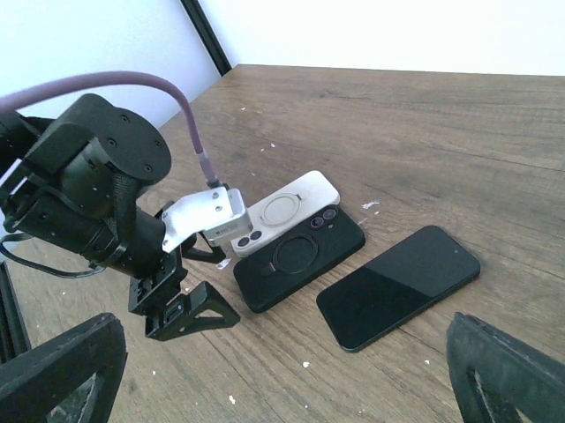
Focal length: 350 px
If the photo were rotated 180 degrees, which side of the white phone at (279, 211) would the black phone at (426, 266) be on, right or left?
left
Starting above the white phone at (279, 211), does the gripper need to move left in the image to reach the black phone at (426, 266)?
no
